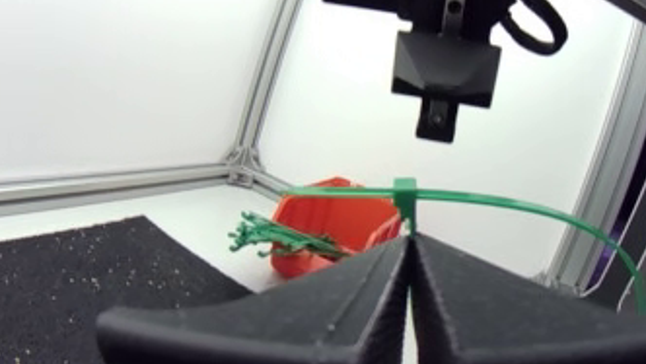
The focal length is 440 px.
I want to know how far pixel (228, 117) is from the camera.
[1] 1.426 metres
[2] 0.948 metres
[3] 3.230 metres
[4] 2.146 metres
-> 2
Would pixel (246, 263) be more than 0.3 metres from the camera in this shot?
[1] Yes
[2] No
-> 1
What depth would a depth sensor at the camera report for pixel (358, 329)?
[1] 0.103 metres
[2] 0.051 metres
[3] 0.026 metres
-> 2
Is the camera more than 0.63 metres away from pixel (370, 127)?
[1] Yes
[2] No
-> 1
